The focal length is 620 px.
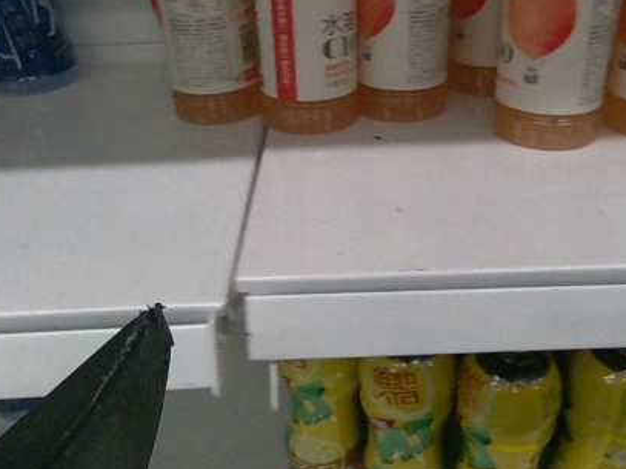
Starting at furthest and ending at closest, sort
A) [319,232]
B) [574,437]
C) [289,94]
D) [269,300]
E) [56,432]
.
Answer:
[574,437], [289,94], [319,232], [269,300], [56,432]

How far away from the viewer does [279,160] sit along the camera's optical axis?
14.14 inches

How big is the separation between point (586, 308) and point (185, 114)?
0.956ft

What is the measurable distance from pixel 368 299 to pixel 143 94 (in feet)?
0.99

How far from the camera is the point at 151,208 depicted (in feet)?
1.11

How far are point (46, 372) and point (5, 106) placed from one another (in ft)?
0.94

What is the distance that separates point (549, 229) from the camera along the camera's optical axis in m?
0.28

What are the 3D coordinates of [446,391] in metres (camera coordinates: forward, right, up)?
(0.409, 0.089, -0.104)

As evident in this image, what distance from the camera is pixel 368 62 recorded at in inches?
15.21

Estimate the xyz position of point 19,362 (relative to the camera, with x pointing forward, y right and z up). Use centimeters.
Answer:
(27.0, -12.1, -5.3)

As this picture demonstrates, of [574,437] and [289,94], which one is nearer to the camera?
[289,94]

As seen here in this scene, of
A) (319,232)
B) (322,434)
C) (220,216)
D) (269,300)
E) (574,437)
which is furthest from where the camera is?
(322,434)

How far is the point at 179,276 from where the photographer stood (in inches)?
11.26

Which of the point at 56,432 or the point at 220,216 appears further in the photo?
the point at 220,216

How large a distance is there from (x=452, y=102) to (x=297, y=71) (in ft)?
0.40

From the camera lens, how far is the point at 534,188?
31.5 centimetres

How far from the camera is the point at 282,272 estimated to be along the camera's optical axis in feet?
0.87

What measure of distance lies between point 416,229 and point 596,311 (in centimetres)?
8.7

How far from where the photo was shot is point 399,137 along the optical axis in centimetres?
37.7

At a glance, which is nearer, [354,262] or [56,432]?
[56,432]

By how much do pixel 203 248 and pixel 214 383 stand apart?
0.07 m

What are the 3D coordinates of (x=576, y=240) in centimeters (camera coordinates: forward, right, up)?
(27.6, 12.1, -0.3)

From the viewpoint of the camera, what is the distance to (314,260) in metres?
0.27
